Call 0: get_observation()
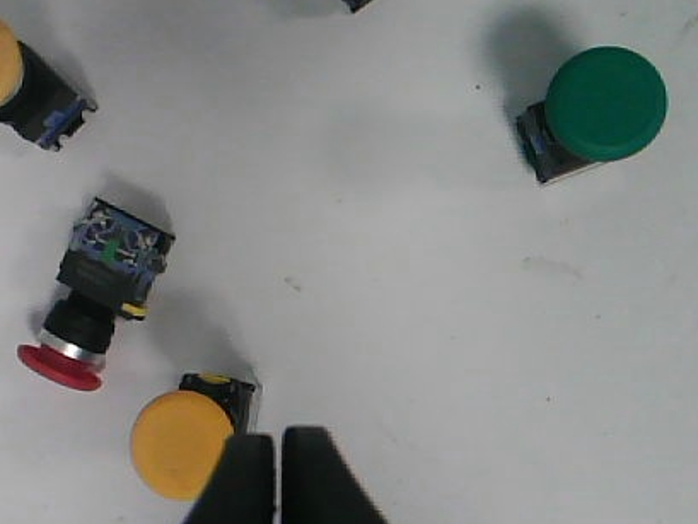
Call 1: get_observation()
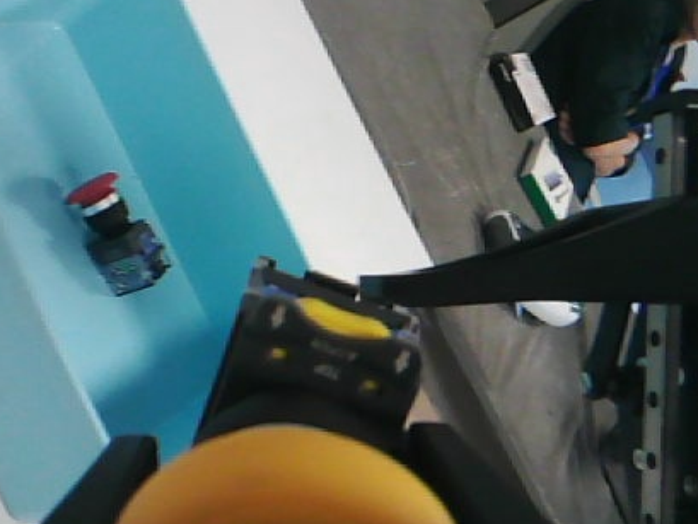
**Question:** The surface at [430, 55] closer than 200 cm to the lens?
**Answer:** Yes

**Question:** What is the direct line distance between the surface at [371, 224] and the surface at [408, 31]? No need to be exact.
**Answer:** 43 cm

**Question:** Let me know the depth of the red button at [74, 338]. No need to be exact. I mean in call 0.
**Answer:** 34 cm

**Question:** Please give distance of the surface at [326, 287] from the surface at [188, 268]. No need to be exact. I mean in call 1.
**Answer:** 50 cm

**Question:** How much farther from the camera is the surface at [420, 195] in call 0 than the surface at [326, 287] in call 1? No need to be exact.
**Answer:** 23 cm

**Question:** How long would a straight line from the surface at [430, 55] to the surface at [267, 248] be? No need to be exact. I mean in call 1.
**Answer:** 75 cm

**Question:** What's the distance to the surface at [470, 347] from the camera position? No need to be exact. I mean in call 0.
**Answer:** 37 cm

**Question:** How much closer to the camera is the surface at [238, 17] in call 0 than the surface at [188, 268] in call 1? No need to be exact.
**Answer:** 25 cm

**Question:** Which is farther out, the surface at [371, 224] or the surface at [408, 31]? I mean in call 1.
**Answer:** The surface at [408, 31]

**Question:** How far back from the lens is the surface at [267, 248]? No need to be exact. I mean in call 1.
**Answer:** 60 cm

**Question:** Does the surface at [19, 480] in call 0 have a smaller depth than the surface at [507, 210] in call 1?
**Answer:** Yes

